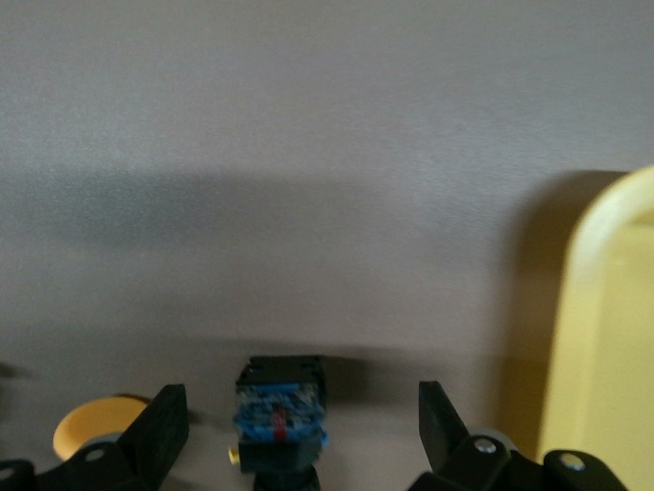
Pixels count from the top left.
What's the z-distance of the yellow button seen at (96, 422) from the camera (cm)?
Estimated at 16.8 cm.
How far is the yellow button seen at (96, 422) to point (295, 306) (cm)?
Just about 9.8 cm.
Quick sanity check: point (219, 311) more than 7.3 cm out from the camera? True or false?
True
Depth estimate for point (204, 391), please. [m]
Depth: 0.183 m.
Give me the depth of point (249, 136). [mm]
I'd say 168 mm.
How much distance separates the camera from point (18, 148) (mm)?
Looks like 171 mm.
